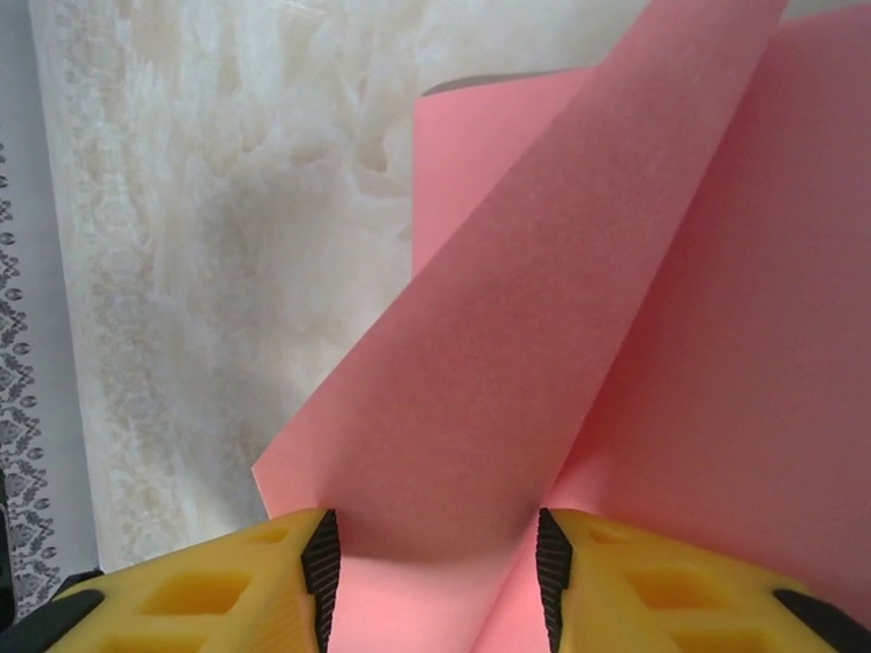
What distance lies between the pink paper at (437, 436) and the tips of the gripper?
19 millimeters
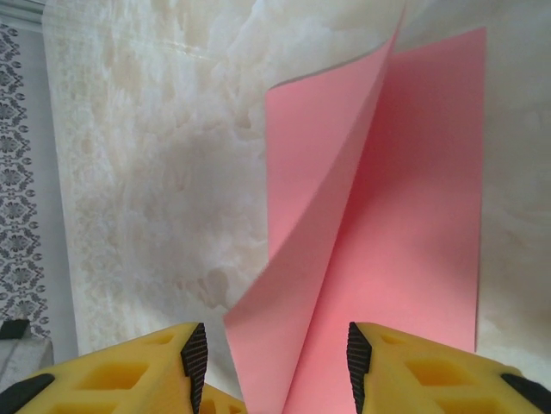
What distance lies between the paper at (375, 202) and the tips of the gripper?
63 millimeters
